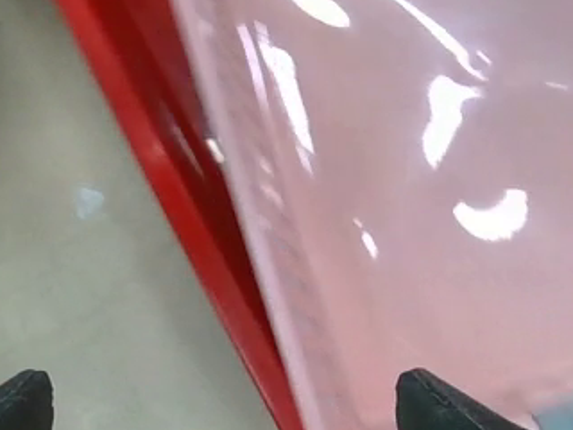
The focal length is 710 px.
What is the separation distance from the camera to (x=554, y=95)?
12.24 inches

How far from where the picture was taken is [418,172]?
0.314 metres

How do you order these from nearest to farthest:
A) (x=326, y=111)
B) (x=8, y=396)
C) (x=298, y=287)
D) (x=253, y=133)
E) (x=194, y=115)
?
(x=8, y=396)
(x=298, y=287)
(x=253, y=133)
(x=326, y=111)
(x=194, y=115)

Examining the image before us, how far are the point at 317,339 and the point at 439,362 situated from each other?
0.059 metres

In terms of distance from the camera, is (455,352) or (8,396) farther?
(455,352)

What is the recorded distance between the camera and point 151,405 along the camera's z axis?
34.8 centimetres

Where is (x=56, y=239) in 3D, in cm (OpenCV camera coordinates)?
(-12.6, 1.3, 37.7)

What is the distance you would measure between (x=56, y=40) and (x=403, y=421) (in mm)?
336

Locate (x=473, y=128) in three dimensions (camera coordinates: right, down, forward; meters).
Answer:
(0.079, -0.036, 0.314)

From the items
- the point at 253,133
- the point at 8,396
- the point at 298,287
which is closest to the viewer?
the point at 8,396

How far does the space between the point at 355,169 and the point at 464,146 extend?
47mm

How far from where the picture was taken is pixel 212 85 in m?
0.253

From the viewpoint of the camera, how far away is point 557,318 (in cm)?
29.0

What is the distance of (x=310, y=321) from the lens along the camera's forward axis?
265 mm

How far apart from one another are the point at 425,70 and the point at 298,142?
6.3 cm

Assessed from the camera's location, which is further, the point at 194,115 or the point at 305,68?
the point at 194,115

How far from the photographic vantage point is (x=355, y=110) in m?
0.324

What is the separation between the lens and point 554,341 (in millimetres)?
288

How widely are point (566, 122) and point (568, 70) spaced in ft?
0.073

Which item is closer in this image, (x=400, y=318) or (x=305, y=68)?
(x=400, y=318)

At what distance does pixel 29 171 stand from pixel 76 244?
0.052 m

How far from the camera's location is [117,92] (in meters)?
0.302

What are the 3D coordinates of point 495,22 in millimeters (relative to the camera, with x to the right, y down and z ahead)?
(89, -81, 322)
